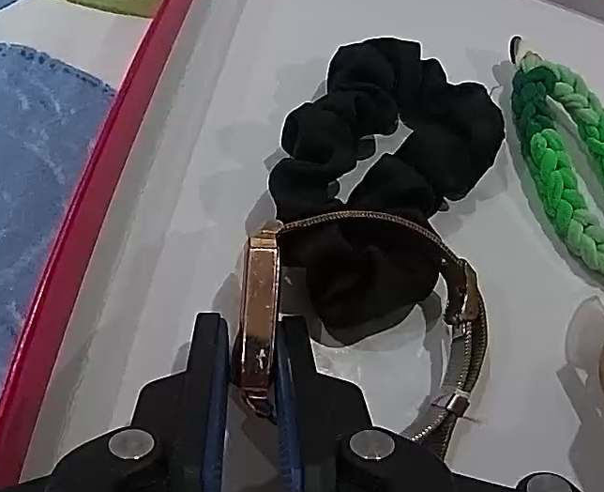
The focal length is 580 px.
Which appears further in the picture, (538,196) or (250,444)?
(538,196)

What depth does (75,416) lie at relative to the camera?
0.389 feet

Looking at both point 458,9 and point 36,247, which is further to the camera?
point 458,9

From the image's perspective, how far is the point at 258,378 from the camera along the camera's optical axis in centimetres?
11.6

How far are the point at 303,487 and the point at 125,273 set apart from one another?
7.7 centimetres

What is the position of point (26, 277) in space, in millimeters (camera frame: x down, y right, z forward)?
(9, -66, 128)

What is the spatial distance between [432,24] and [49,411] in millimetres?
170

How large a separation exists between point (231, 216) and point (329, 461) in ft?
0.266

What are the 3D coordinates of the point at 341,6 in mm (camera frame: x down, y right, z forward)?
(-81, 15, 186)

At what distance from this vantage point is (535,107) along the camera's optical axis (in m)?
0.171

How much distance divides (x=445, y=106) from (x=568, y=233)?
5.3cm

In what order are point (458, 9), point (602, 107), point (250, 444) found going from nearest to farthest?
point (250, 444) < point (602, 107) < point (458, 9)

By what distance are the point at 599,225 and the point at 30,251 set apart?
0.522 ft

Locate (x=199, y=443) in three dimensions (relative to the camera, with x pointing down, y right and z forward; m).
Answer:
(0.030, -0.015, 0.083)

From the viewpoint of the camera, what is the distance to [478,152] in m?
0.159

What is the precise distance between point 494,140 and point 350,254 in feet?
0.210

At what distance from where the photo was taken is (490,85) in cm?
18.2

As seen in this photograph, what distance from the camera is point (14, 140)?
0.137 meters

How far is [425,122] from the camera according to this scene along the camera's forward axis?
158 millimetres

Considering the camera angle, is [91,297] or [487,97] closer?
[91,297]

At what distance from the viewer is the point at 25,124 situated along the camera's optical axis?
0.459 ft

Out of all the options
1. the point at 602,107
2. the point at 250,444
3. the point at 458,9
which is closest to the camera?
the point at 250,444

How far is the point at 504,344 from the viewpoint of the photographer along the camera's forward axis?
0.148 m
